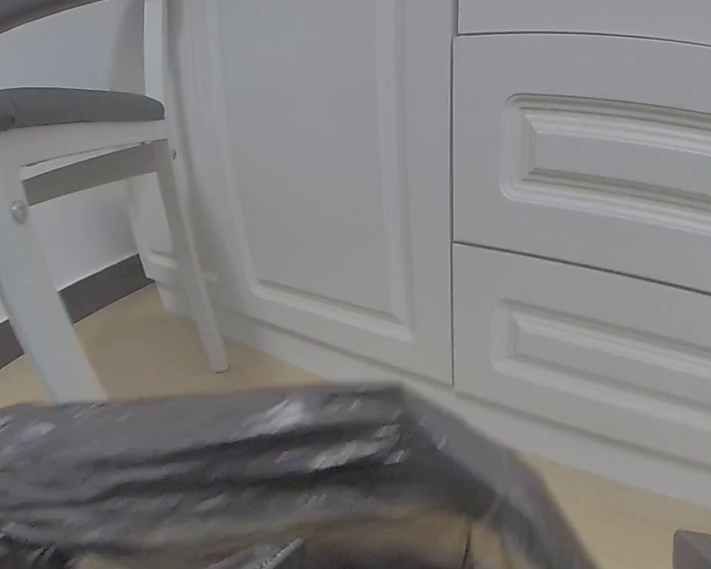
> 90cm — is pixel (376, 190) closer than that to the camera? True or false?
True
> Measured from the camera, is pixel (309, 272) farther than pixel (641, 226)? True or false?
True
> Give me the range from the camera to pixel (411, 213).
39.6cm
